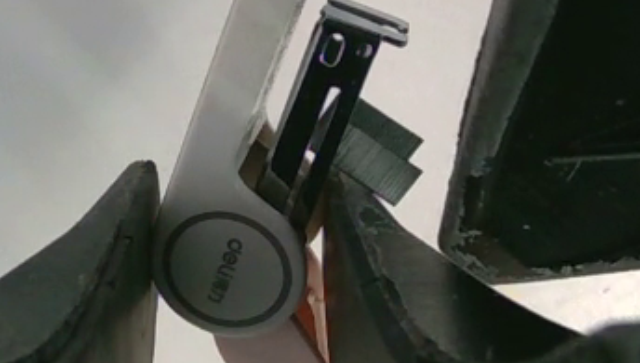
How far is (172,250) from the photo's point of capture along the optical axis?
0.128 m

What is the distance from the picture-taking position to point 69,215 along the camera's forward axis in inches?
10.03

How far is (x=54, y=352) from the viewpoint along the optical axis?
6.6cm

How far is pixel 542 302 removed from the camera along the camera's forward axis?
0.255 meters

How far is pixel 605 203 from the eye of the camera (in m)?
0.101

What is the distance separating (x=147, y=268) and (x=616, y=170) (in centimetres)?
6.5

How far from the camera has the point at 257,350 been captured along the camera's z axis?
0.462 feet

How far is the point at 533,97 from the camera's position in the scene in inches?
3.41

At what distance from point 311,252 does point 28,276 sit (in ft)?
0.170

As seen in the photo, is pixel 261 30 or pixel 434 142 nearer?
pixel 261 30

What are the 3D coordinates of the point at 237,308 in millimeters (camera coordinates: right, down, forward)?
(-14, 20, 133)

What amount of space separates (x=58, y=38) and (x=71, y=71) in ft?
0.037

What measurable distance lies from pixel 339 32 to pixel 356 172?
0.024 m

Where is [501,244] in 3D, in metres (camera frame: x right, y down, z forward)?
(0.024, 0.008, 0.113)

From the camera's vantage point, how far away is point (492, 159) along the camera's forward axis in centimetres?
9.8

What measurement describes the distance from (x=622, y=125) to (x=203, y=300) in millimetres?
72

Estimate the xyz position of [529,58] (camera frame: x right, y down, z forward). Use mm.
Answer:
(20, -12, 81)

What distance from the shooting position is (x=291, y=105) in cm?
12.5
